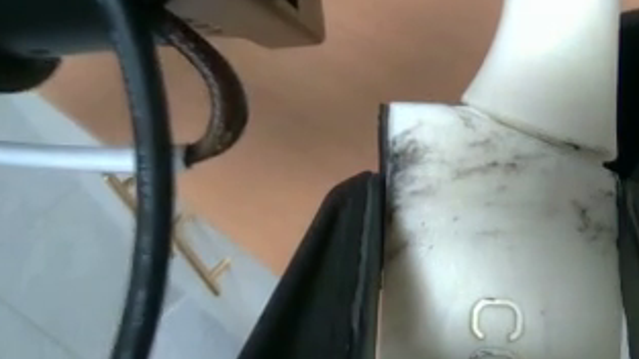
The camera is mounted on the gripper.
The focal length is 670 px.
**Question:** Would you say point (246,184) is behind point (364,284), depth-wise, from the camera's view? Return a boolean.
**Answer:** true

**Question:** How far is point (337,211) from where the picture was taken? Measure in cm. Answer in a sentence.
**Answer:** Relative to the camera, point (337,211) sits at a depth of 11.7 centimetres.

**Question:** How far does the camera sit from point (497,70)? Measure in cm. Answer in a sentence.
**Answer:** The estimated depth of point (497,70) from the camera is 12.3 centimetres.

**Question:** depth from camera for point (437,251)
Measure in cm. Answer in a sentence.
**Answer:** In camera coordinates, point (437,251) has a depth of 11.6 centimetres.

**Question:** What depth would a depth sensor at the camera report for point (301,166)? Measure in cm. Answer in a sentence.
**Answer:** Measured from the camera, point (301,166) is 57.0 centimetres away.

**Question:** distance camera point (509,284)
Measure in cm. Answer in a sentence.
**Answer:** The distance between the lens and point (509,284) is 11.2 centimetres.

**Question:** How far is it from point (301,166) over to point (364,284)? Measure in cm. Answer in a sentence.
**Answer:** The estimated distance from point (364,284) to point (301,166) is 47.2 centimetres.

